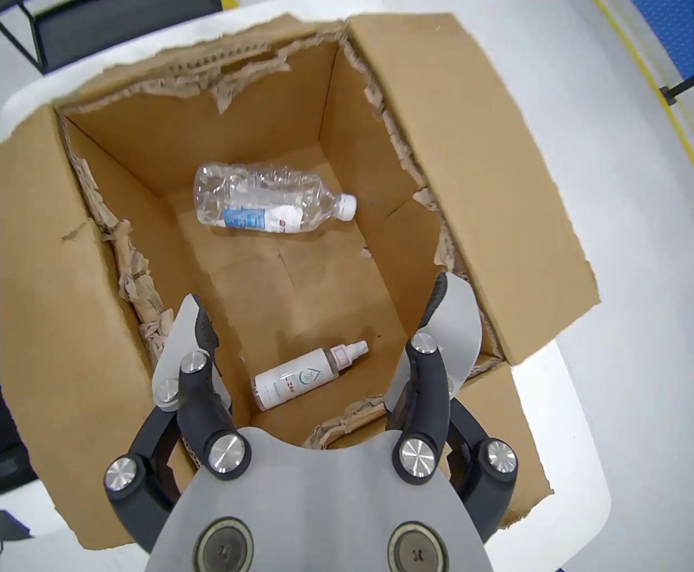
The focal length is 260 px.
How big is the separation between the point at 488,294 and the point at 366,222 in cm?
17.0

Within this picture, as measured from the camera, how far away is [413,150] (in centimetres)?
19.5

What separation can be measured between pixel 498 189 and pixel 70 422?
13.46 inches

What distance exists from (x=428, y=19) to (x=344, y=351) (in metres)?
0.330

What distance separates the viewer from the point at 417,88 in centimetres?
19.8

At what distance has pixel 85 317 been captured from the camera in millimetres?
159

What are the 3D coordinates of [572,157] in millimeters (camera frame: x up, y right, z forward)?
(590, 1142, 1130)

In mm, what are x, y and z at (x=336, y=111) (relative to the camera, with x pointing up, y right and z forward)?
(172, 5, 259)

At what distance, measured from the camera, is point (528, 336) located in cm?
19.7

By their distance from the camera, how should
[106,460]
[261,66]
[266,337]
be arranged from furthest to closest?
[266,337]
[261,66]
[106,460]

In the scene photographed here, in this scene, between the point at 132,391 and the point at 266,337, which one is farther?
the point at 266,337

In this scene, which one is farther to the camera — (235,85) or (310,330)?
(310,330)

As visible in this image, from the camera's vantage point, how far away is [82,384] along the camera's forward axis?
6.22 inches

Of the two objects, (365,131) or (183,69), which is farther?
(365,131)

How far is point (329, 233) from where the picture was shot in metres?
0.343

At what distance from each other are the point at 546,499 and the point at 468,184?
0.489 metres

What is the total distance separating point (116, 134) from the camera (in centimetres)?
20.1

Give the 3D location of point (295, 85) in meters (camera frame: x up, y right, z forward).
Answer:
(0.177, -0.032, 0.229)

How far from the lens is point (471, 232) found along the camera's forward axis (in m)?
0.195

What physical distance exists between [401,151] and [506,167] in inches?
3.52

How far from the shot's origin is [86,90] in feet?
0.544

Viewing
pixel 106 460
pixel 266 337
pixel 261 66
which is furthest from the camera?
pixel 266 337

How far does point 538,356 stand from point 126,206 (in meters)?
0.534
